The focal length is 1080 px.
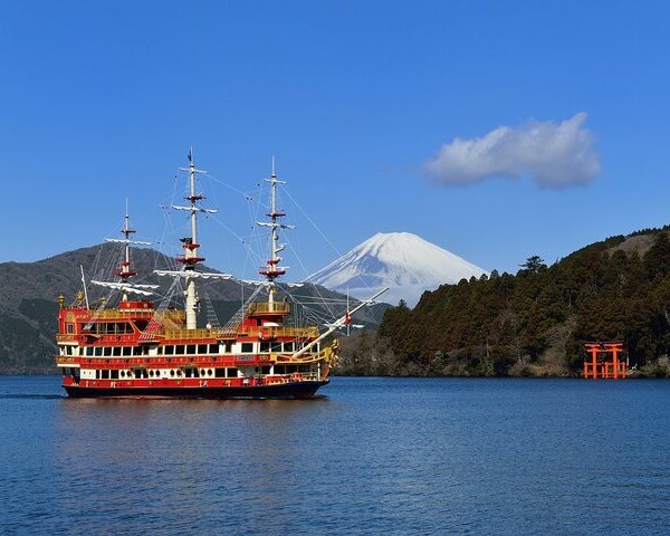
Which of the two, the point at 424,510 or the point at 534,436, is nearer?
the point at 424,510

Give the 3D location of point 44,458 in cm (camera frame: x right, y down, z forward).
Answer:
(-1697, 1111, 6278)

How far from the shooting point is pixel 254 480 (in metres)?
53.1

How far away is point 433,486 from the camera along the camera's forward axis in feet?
169

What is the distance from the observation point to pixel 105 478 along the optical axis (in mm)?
54031

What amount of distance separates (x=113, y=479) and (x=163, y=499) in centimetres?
649

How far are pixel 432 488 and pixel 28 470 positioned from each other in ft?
72.1

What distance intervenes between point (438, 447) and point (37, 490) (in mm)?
26620

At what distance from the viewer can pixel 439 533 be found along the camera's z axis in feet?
134

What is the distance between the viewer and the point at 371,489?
5044cm

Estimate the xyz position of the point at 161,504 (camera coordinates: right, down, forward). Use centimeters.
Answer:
(-759, 1032, 4703)

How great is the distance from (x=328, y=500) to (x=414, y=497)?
4.00 meters

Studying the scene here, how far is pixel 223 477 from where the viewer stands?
54281 millimetres

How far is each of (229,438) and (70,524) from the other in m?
29.7

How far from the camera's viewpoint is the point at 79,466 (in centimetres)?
5878

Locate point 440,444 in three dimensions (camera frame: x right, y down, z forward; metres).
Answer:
(6.73, 11.29, 68.69)

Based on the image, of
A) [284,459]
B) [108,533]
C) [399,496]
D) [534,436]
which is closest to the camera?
[108,533]

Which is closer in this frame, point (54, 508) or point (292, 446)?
point (54, 508)

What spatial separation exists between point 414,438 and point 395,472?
1764 centimetres

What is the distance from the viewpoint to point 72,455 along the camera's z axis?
211ft

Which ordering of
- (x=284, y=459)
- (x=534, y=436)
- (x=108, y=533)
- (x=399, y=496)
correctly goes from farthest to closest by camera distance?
1. (x=534, y=436)
2. (x=284, y=459)
3. (x=399, y=496)
4. (x=108, y=533)

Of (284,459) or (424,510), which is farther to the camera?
(284,459)

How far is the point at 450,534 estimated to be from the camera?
1603 inches
